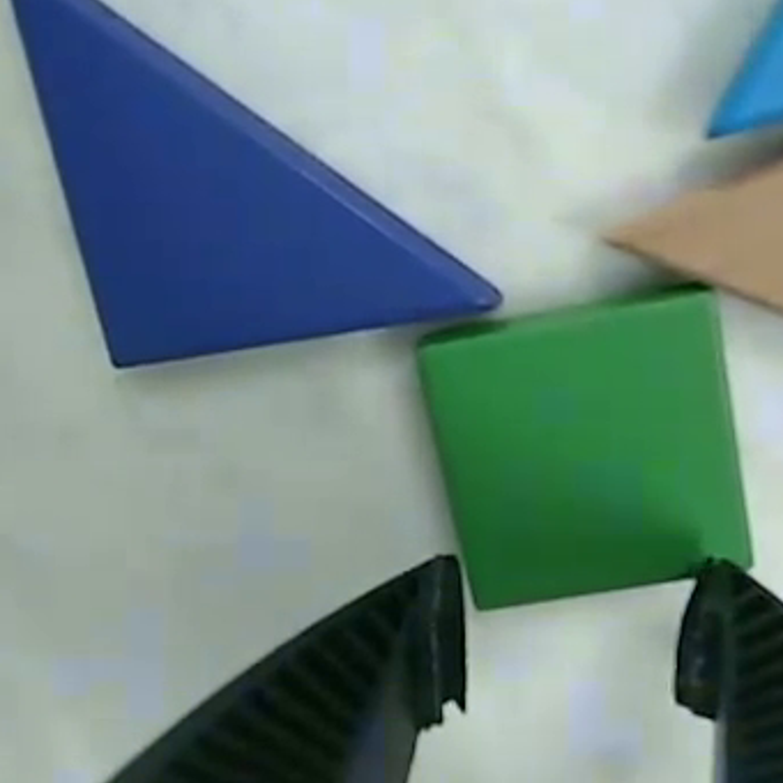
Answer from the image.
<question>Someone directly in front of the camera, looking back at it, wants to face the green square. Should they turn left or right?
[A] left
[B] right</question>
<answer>[A]</answer>
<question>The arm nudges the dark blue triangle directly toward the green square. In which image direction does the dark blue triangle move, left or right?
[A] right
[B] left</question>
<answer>[A]</answer>
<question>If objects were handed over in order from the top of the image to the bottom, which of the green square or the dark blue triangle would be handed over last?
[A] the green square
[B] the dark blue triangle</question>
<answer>[A]</answer>
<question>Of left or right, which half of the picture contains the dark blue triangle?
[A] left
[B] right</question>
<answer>[A]</answer>
